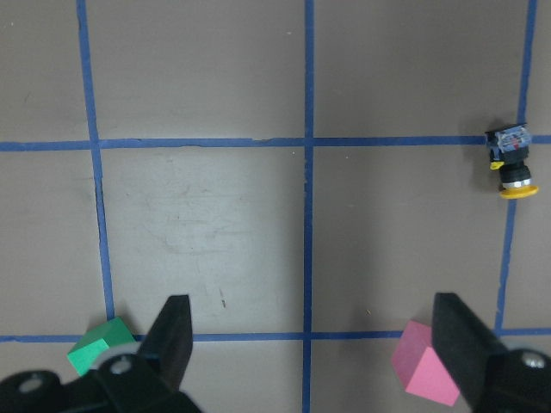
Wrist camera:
<question>Which side of the image is free of the green cube at pixel [109, 335], left or right?
a) left
b) right</question>
<answer>b</answer>
<question>With a left-right mirroring error, which side of the gripper would the green cube at pixel [109, 335] show up on in the camera image, left or right?
a) right
b) left</question>
<answer>a</answer>
